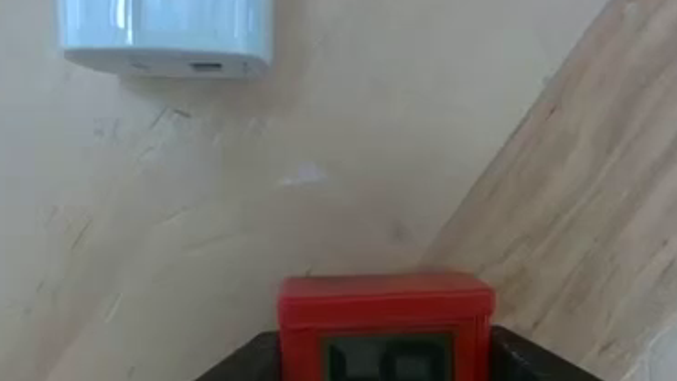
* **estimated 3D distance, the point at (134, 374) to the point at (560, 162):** 87 millimeters
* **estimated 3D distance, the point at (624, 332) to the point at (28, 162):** 114 millimeters
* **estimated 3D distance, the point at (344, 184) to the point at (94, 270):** 48 millimeters
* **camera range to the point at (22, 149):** 103 millimeters
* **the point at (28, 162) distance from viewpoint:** 104 millimeters
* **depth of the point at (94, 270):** 105 millimeters
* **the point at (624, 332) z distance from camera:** 111 millimeters
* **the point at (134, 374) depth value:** 106 millimeters
